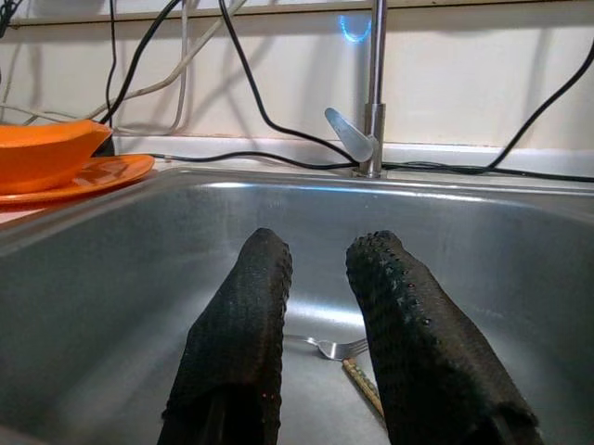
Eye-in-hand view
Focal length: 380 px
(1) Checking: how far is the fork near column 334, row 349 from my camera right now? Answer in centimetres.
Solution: 42.6
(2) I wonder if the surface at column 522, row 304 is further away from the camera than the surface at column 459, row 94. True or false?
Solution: False.
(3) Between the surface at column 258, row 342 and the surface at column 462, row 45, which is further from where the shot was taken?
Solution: surface at column 462, row 45
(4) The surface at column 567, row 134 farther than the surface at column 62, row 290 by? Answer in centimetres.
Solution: 15.2
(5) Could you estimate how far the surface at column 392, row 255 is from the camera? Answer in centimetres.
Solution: 8.4
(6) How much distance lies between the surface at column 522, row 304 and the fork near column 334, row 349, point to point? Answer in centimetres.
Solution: 20.6
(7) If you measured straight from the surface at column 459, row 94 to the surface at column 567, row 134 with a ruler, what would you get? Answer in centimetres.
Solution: 14.2
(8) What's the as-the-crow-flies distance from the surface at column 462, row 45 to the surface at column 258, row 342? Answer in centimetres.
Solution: 50.6
